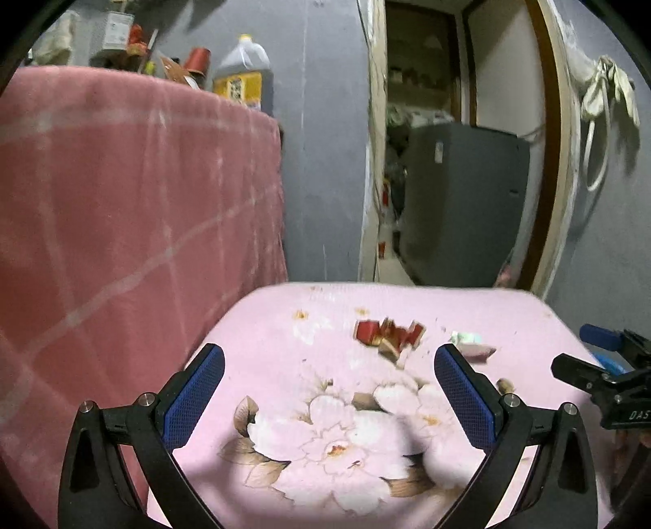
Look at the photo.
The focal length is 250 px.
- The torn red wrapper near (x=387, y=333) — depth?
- about 223 millimetres
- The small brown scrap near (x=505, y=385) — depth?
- about 163 millimetres
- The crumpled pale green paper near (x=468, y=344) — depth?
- about 215 millimetres
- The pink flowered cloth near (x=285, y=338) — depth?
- about 225 millimetres
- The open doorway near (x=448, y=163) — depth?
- about 860 millimetres
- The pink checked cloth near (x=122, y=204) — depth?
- about 113 millimetres
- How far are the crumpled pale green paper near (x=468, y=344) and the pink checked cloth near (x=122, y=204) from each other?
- about 311 millimetres
